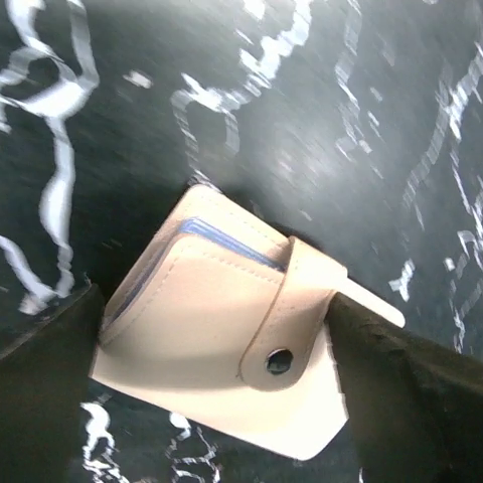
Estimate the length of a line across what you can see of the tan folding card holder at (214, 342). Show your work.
Actual size ≈ 7.2 cm
Opposite edges: (193, 418), (299, 239)
Apparent size = √((299 - 193)² + (418 - 239)²) = 208 px
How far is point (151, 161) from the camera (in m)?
0.134
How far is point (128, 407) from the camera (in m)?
0.174
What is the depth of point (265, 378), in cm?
14.3
